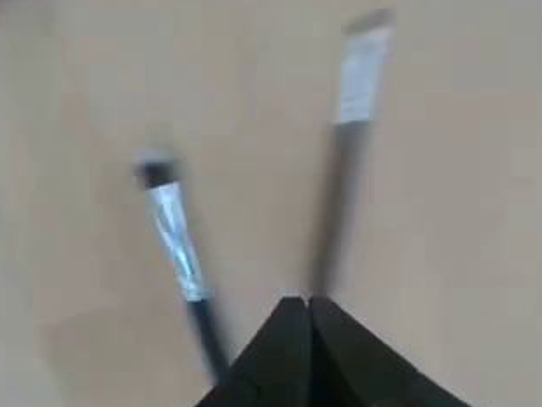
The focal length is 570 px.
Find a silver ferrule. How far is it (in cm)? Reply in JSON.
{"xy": [165, 194], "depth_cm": 19.8}
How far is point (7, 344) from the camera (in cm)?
20.1
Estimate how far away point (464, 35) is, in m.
0.198
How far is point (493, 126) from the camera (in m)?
0.203
